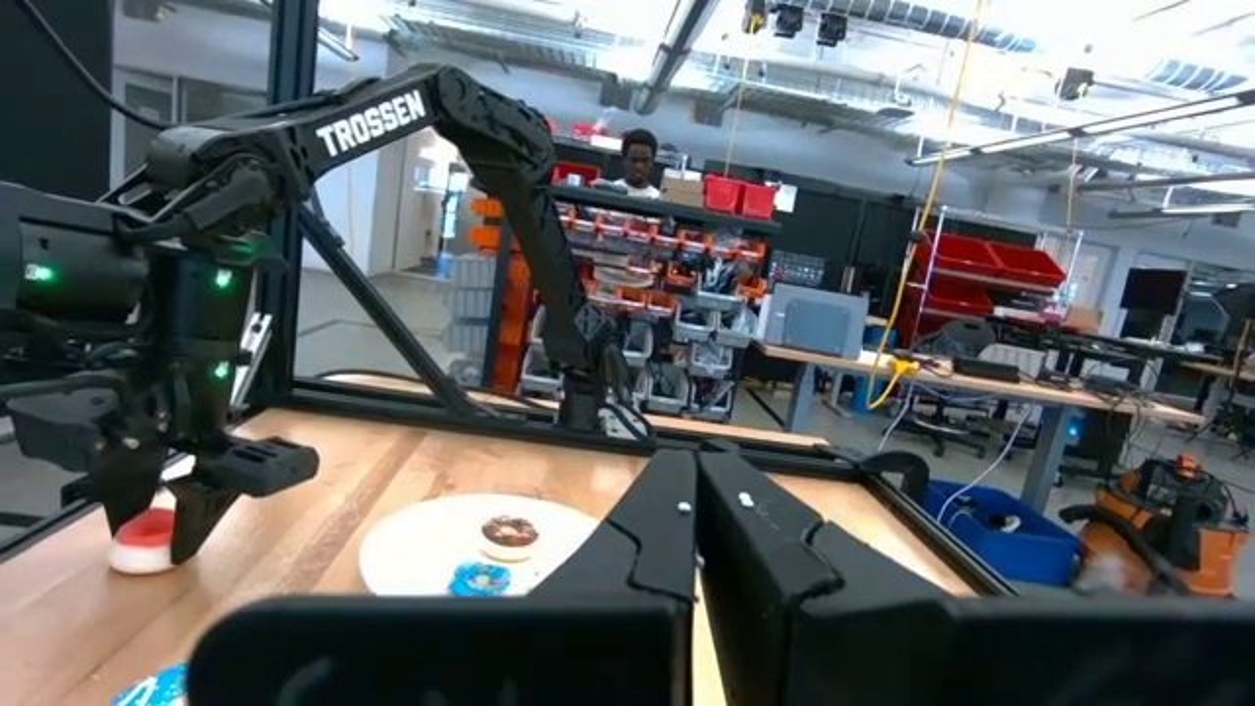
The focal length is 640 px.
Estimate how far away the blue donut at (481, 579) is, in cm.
41.9
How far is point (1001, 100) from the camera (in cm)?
455.7
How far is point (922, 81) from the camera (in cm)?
461.5
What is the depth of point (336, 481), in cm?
57.8
